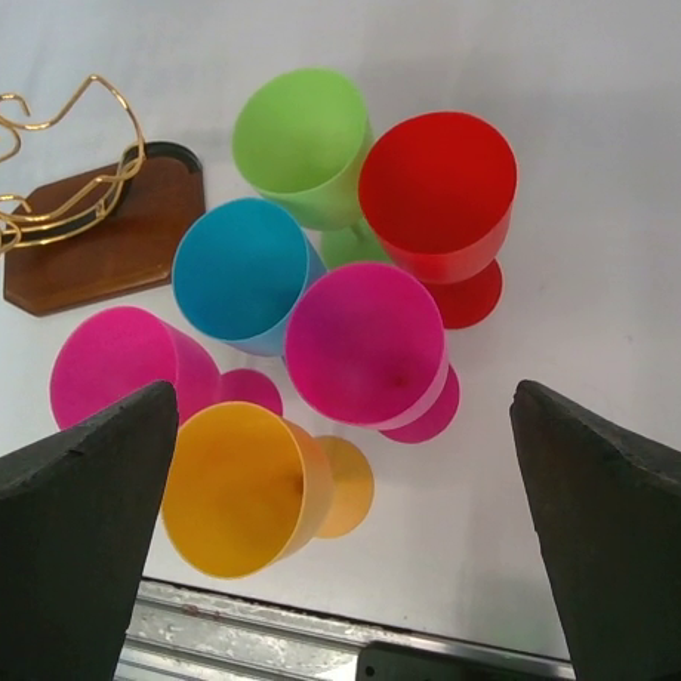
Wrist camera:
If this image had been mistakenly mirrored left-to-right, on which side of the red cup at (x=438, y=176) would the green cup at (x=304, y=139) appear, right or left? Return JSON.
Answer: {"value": "right"}
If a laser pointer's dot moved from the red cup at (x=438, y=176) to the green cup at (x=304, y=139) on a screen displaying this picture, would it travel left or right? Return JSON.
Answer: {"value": "left"}
